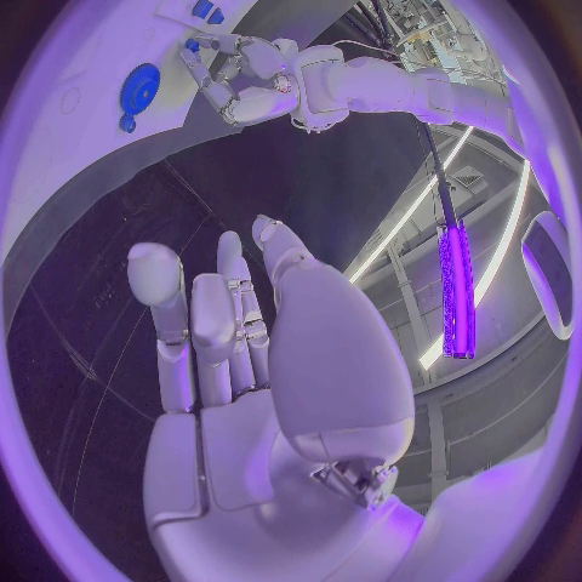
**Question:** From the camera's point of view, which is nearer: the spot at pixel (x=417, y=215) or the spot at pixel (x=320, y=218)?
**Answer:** spot at pixel (x=320, y=218)

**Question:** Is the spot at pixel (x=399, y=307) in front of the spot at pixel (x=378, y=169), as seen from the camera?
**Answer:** No.

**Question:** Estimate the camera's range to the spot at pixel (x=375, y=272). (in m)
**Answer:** 2.71

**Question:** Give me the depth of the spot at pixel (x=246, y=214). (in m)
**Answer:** 0.88

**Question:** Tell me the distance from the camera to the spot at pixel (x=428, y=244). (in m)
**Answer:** 2.04

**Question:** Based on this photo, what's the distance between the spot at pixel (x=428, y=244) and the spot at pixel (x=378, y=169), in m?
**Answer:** 2.08

